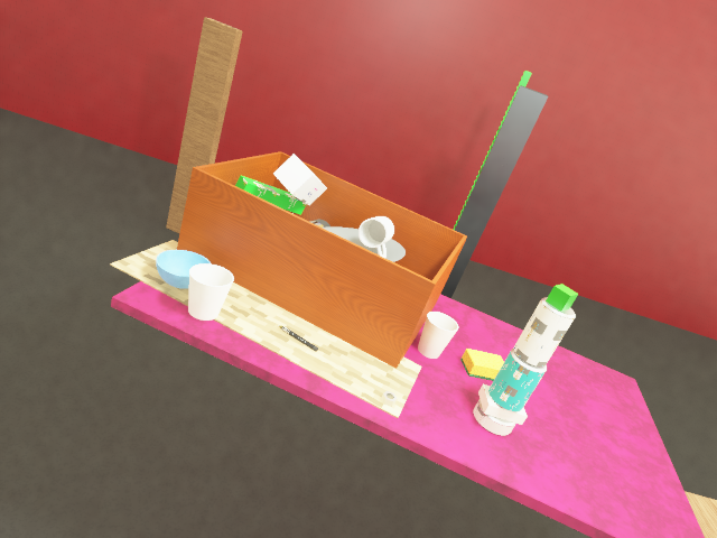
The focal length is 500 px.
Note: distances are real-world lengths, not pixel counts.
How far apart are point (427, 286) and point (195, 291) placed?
18.08 inches

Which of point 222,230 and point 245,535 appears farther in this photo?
point 245,535

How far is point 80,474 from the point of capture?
5.046 feet

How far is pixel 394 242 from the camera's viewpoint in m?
1.298

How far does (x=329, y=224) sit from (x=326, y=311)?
0.434 metres

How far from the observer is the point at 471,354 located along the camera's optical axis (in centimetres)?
117.6

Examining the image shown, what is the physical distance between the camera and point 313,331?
1.104m

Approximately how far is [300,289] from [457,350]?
43.2 cm

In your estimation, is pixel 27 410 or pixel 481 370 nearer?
pixel 481 370

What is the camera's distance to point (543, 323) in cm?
90.5

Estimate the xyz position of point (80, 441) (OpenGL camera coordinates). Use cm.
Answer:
(-91.9, -56.7, -163.8)

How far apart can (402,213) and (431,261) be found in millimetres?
158

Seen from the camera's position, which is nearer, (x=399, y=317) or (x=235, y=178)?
(x=399, y=317)

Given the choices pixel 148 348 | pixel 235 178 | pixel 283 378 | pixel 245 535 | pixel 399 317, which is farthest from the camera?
pixel 148 348

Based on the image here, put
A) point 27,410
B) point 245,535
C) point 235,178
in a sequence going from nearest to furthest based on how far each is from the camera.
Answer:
point 235,178 < point 245,535 < point 27,410

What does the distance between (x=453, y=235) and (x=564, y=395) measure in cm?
48.9

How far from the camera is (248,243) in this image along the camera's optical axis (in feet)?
3.691

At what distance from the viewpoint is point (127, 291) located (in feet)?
3.322

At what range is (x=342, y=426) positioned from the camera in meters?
2.096

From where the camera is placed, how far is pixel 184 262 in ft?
3.712

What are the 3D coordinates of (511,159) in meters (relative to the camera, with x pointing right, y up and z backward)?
(0.679, 0.485, -2.203)

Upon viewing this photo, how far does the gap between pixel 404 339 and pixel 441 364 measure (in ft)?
0.542

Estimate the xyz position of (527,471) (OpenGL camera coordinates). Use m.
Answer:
(0.318, -0.382, -0.937)
